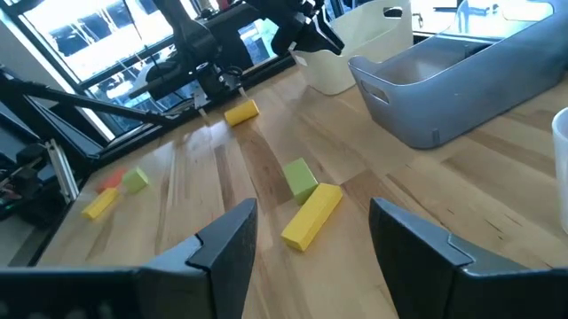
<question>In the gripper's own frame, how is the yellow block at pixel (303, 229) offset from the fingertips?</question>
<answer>right by 0.2 centimetres / down by 9.8 centimetres / forward by 13.2 centimetres</answer>
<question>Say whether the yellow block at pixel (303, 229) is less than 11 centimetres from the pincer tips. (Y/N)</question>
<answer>N</answer>
